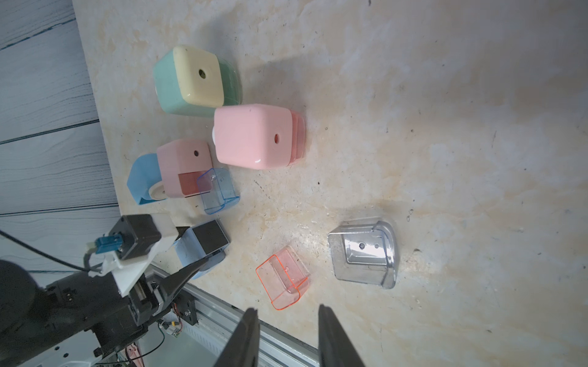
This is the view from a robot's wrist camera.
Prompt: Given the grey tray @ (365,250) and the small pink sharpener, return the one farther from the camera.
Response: The small pink sharpener

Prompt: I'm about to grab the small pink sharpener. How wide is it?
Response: 3.0 inches

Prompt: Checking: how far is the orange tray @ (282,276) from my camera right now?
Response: 11.8 inches

